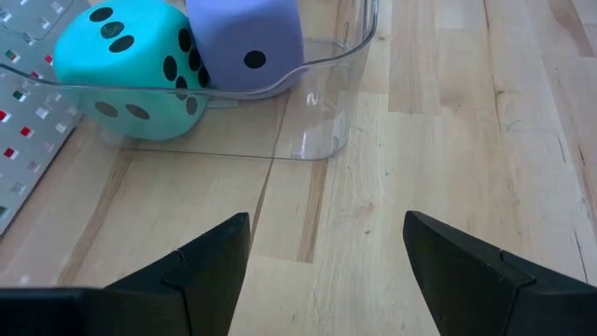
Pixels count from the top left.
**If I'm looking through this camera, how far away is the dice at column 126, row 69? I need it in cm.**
19 centimeters

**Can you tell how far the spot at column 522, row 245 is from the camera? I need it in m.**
0.19 meters

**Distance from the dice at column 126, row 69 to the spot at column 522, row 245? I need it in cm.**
28 centimeters

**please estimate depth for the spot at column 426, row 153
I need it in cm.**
23 centimeters

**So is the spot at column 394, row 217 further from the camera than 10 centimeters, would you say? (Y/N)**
Y

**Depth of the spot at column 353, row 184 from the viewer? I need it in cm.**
23 centimeters

